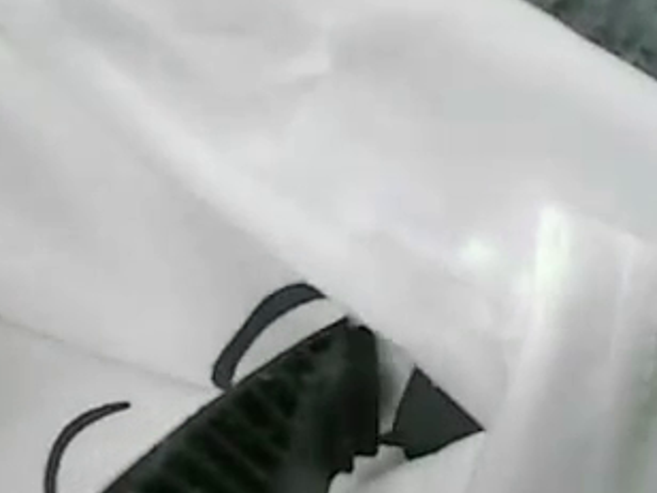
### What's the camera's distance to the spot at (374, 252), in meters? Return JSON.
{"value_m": 0.124}

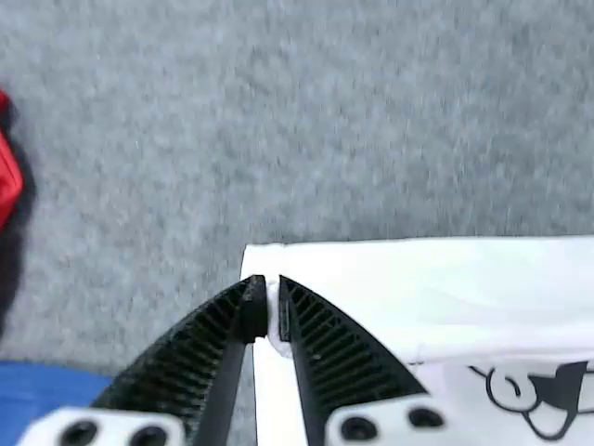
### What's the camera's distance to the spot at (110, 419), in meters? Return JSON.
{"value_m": 0.073}

